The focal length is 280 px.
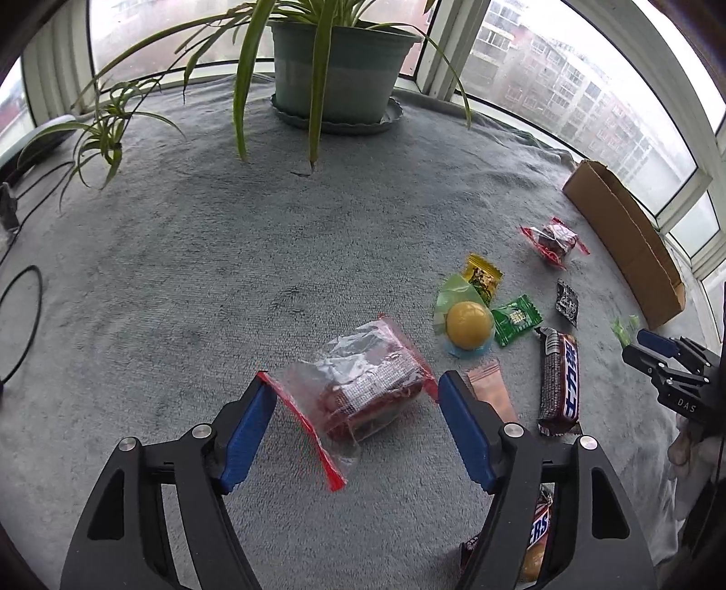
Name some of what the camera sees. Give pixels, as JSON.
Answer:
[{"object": "clear red-edged wrapper", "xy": [363, 381]}, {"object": "windows", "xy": [590, 91]}]

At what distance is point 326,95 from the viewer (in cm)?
20.1

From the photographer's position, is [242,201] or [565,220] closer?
[242,201]

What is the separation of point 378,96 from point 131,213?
0.791 ft

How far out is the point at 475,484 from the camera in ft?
0.38

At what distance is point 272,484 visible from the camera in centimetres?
10.3

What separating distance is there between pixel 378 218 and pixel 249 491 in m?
0.18

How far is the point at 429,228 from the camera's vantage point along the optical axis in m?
0.19

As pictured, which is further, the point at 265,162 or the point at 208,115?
the point at 208,115

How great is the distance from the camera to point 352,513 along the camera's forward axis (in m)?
0.10

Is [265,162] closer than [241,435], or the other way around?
[241,435]

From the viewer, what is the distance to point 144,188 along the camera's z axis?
0.17 metres

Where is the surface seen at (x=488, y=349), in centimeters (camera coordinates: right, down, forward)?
(8.0, 2.9, 15.5)

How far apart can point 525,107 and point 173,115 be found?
0.56 meters

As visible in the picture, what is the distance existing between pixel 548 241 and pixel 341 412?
0.691 ft

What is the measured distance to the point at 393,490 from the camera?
110 millimetres

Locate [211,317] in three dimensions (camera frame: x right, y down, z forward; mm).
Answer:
(-78, 9, 135)

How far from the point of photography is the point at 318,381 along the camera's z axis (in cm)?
10.1
